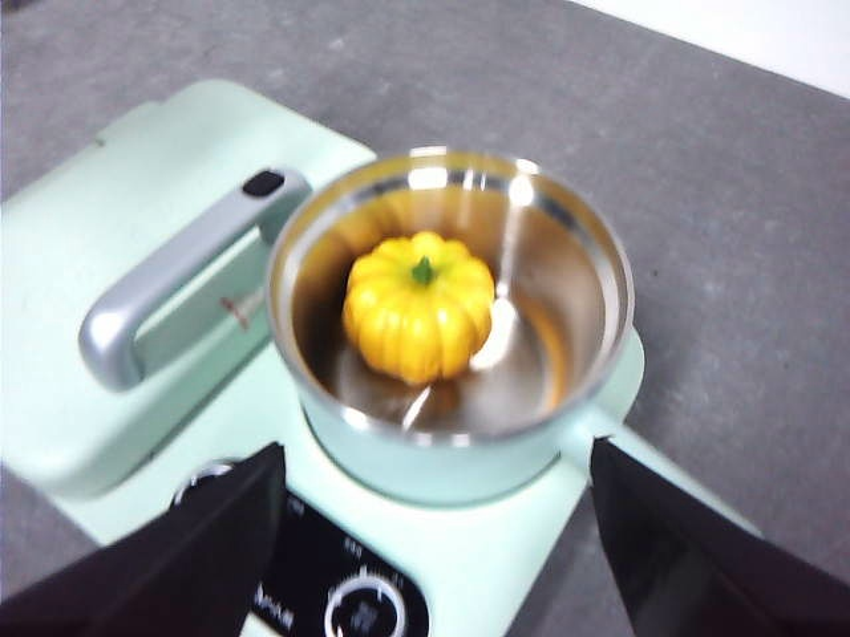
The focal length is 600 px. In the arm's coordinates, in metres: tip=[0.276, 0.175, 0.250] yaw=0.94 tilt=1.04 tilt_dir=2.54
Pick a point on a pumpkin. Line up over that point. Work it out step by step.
Pumpkin: pixel (417, 304)
Spot straight below the gripper: below the image
Offset right in the image ~ -0.014 m
Offset up in the image ~ 0.131 m
Image right, in the arm's axes = (cos(yaw), sin(yaw)) = (cos(0.94), sin(0.94)) = (0.590, 0.808)
Image up, in the arm's axes = (-sin(yaw), cos(yaw)) = (-0.808, 0.590)
Move = offset right * image right + offset up * image up = -0.014 * (0.590, 0.808) + 0.131 * (-0.808, 0.590) = (-0.114, 0.066) m
New position = tip + move = (0.276, 0.175) + (-0.114, 0.066) = (0.162, 0.241) m
Length of the move = sqrt((-0.114)**2 + 0.066**2) = 0.132 m
Lined up before the move (within 0.02 m)? 0.132 >= 0.02, so no
